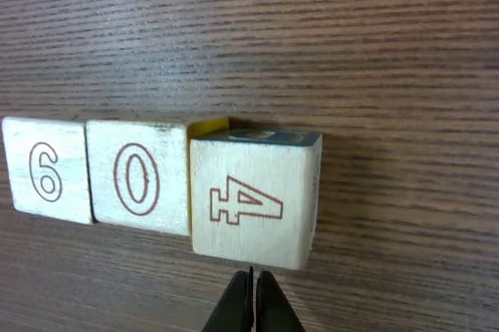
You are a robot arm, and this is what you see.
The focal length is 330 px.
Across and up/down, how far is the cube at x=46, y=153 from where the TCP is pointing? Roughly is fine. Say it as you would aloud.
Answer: six centimetres left / four centimetres up
